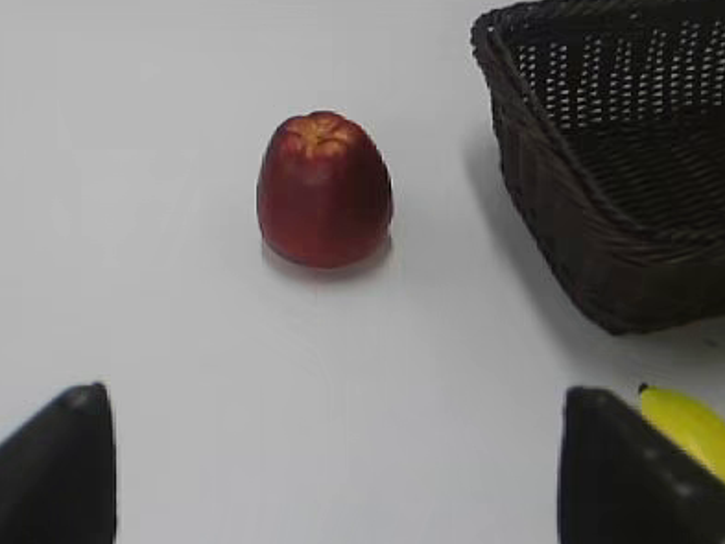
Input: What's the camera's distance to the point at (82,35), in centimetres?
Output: about 59.4 centimetres
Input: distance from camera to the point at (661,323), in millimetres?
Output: about 463 millimetres
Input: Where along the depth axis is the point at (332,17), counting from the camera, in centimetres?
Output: about 64.9 centimetres
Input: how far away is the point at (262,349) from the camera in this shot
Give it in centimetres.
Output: about 45.4 centimetres
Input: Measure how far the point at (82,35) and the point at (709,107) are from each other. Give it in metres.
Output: about 0.414 metres
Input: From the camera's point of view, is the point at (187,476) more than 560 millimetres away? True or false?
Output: false
